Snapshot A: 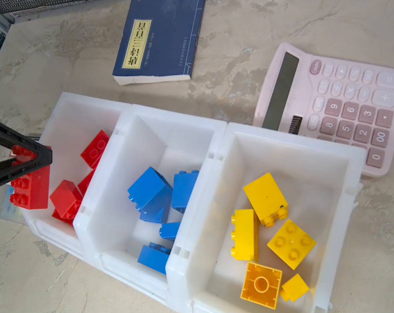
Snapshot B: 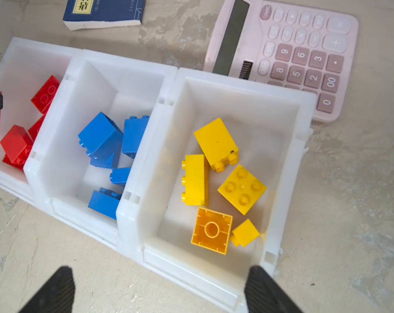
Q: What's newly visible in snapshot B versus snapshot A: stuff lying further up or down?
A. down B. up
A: A. down
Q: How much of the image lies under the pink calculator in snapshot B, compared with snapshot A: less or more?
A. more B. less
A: A. more
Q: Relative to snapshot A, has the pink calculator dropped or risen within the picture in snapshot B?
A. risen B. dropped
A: A. risen
